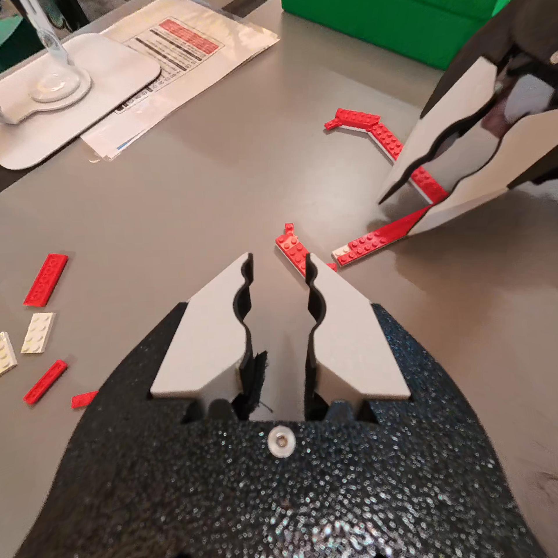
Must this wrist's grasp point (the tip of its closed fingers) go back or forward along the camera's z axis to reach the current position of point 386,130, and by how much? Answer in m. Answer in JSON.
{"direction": "forward", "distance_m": 0.102}

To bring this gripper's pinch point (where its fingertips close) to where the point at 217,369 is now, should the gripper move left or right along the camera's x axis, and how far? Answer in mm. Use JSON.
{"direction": "left", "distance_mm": 18}

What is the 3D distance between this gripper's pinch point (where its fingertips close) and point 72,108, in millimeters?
345

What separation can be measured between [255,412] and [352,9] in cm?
48.2

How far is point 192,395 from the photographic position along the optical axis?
6.2cm

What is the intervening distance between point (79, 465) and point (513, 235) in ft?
1.033

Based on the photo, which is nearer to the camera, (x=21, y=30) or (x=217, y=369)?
(x=217, y=369)

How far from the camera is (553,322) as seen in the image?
0.186m

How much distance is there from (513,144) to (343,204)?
0.119m

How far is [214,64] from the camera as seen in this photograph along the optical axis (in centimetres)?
31.4

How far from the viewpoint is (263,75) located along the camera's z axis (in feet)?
1.003

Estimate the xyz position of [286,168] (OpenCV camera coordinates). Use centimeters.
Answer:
(0.8, -11.7, 25.0)

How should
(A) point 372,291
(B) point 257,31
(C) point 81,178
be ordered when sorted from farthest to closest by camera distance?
1. (B) point 257,31
2. (C) point 81,178
3. (A) point 372,291

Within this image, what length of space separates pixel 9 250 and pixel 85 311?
0.355 ft

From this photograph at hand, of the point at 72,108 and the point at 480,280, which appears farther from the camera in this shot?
the point at 72,108

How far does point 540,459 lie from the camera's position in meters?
0.155

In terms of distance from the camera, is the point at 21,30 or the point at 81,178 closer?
the point at 81,178

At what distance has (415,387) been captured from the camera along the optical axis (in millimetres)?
64

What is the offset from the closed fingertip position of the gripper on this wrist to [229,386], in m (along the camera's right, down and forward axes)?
(-0.015, 0.047, -0.083)

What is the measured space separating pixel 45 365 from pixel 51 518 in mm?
202

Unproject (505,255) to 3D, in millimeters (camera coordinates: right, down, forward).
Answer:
(201, -20, 208)

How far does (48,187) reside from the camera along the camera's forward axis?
24.9 cm

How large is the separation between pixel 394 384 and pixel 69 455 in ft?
0.260

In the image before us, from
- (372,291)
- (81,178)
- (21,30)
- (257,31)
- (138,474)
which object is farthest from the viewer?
(21,30)

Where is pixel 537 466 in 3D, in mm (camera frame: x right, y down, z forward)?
(169, 123, 153)

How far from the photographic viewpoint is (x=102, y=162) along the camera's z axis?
10.20 inches

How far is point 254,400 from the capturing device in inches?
6.80
